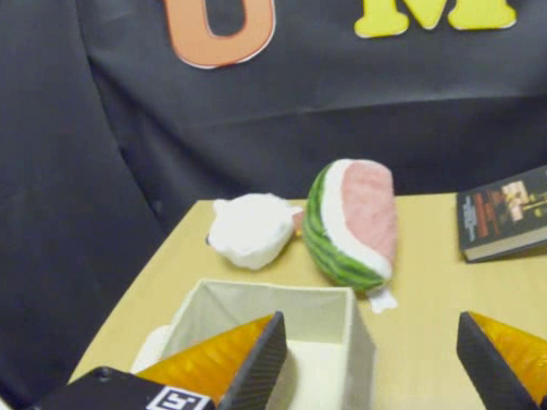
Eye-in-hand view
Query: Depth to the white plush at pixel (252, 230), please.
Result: About 59.8 cm from the camera.
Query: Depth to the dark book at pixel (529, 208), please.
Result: About 44.8 cm from the camera.
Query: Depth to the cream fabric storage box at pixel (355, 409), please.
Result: About 28.3 cm from the camera.
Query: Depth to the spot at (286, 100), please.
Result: About 77.9 cm from the camera.
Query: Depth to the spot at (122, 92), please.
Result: About 90.2 cm from the camera.
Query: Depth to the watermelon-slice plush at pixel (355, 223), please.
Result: About 49.9 cm from the camera.
